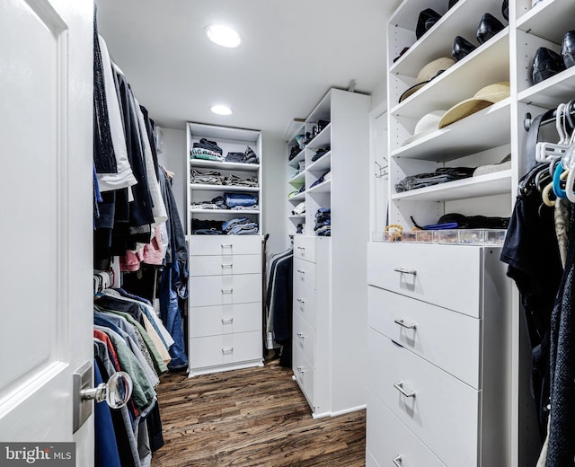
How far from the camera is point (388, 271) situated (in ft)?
3.49

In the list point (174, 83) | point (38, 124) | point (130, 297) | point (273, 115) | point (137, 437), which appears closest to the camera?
point (38, 124)

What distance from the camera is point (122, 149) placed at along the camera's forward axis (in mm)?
816

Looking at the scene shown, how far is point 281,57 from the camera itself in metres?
1.54

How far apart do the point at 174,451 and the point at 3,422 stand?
1615 mm

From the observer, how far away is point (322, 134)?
2037mm

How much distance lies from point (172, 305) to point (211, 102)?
173 cm

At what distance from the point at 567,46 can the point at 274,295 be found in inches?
84.8

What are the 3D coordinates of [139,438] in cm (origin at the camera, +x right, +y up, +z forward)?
(-64, -90, 115)

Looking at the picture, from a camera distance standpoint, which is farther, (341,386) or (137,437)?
(341,386)

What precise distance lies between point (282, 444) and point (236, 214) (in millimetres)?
2007

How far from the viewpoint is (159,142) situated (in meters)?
2.54

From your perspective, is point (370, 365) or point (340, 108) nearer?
point (370, 365)

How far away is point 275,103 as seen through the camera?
2113 millimetres

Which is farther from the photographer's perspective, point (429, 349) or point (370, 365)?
point (370, 365)

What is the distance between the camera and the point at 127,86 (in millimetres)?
1040

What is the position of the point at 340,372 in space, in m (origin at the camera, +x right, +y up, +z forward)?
(0.37, -0.97, 1.84)

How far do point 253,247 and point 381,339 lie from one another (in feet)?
5.32

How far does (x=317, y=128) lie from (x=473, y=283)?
1740 mm

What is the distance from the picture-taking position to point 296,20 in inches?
49.8

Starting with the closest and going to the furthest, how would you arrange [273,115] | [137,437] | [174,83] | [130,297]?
[137,437], [130,297], [174,83], [273,115]

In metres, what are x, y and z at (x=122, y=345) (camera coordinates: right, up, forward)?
(-0.60, -0.41, 0.97)

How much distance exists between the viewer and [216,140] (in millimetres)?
2816
